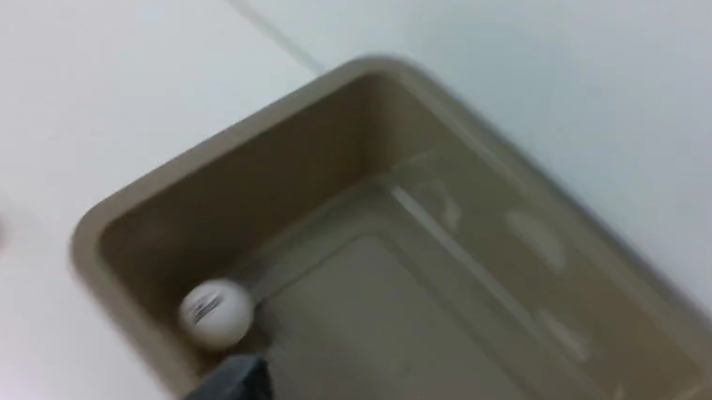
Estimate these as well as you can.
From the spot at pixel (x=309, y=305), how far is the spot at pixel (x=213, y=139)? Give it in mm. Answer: Around 121 mm
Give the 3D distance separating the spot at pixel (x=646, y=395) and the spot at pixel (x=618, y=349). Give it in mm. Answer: Around 32 mm
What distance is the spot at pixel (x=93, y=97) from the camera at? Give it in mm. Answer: Around 624 mm
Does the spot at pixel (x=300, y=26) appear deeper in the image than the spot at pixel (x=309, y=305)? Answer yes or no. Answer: Yes
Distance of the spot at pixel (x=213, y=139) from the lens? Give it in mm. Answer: Around 498 mm
